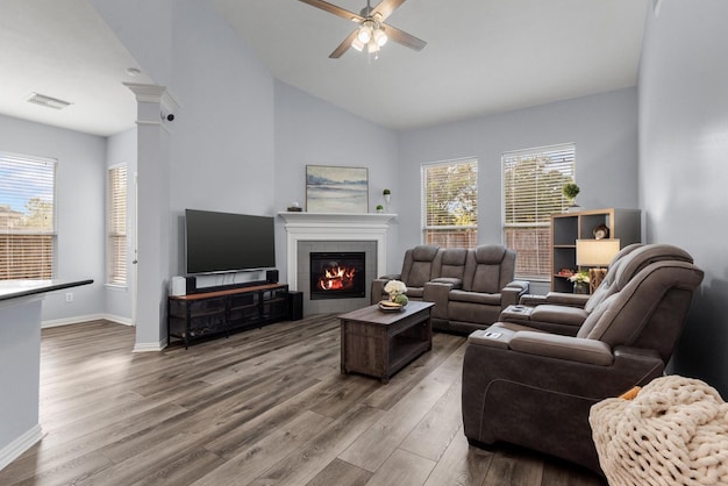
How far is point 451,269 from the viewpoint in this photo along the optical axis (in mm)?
5193

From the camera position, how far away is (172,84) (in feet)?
12.5

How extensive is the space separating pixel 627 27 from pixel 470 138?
2540mm

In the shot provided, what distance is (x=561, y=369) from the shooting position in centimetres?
179

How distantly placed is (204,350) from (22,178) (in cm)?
356

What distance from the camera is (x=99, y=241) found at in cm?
543

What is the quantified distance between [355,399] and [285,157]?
12.9 ft

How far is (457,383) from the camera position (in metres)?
2.92

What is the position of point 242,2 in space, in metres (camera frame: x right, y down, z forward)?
(-1.32, -2.62, 3.93)

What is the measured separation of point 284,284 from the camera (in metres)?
5.00

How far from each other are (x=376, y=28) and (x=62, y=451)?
11.3ft

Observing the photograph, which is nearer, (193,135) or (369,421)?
(369,421)

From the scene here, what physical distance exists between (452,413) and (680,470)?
6.68ft

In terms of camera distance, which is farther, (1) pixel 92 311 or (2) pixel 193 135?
(1) pixel 92 311

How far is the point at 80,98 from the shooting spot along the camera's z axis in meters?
4.03

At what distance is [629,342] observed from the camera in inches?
67.9

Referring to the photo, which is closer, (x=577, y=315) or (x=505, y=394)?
(x=505, y=394)

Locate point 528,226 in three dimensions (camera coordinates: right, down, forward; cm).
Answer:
(250, -26, 548)

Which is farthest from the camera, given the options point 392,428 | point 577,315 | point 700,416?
point 577,315

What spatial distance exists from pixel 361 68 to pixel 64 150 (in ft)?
14.1

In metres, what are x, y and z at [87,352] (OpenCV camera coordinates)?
(-2.84, 1.13, 3.73)

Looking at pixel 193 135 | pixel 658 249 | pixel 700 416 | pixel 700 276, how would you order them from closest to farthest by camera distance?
pixel 700 416, pixel 700 276, pixel 658 249, pixel 193 135

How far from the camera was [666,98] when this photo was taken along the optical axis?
8.07 ft
